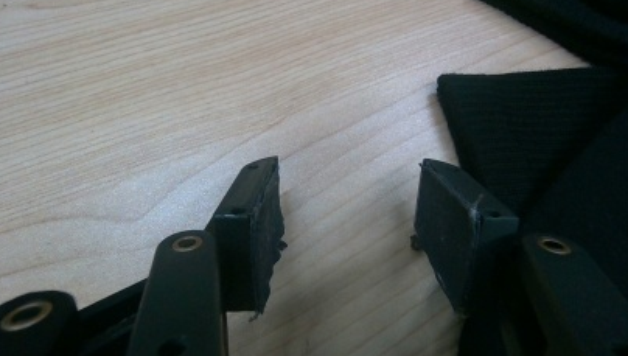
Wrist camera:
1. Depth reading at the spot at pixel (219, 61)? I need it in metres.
0.134
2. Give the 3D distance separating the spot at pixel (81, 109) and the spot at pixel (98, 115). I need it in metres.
0.007
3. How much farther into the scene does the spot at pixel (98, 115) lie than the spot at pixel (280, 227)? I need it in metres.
0.021
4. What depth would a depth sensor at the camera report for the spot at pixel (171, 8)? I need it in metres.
0.144
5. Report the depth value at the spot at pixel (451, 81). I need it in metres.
0.125
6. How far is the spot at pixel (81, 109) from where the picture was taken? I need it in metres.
0.126
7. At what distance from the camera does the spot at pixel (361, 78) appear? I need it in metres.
0.131
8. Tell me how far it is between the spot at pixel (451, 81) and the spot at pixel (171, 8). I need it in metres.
0.119
